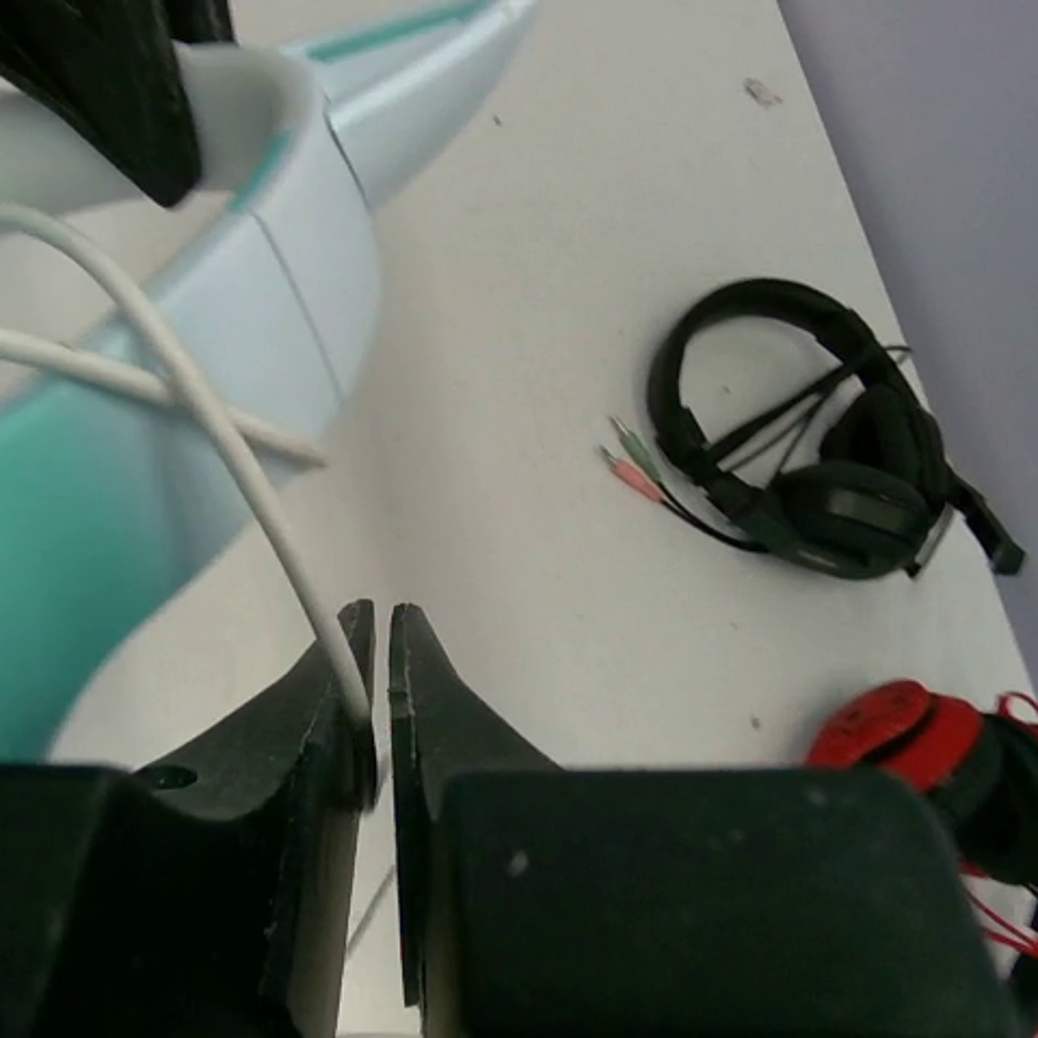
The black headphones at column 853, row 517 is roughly 0.19 m across.
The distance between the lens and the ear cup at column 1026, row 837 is 0.43 m.
